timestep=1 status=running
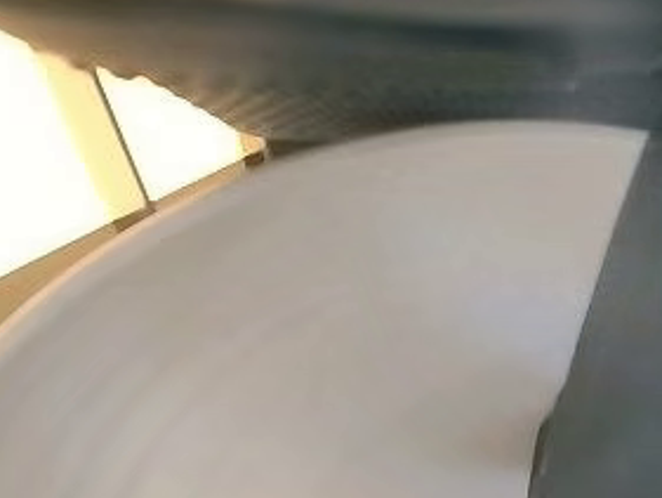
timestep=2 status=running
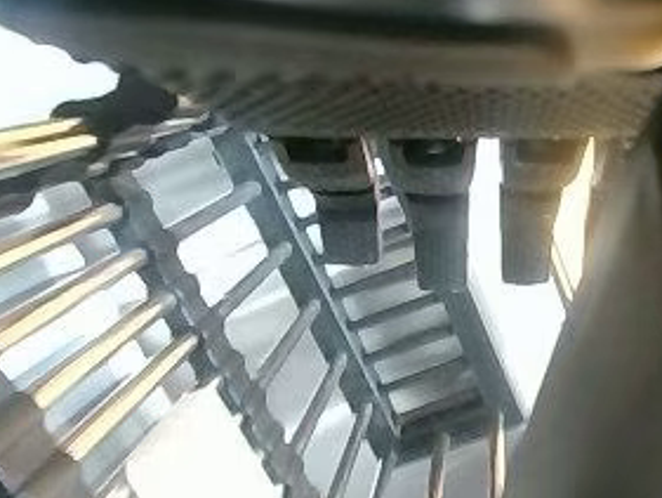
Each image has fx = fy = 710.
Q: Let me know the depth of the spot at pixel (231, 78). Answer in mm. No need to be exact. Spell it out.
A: Seventy millimetres
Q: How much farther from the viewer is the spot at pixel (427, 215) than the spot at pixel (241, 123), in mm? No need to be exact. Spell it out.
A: Sixty-five millimetres
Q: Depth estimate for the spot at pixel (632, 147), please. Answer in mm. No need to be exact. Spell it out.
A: Fifty-six millimetres
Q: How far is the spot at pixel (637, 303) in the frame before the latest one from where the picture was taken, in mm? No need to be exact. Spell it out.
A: Seventy millimetres
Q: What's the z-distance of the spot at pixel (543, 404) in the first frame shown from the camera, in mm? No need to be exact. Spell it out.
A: One hundred eight millimetres
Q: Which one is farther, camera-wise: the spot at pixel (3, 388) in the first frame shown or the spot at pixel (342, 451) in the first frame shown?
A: The spot at pixel (342, 451) in the first frame shown
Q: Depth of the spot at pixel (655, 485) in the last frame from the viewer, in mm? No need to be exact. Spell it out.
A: Forty-eight millimetres
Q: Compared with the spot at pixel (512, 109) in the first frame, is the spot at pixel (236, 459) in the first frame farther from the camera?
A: Yes
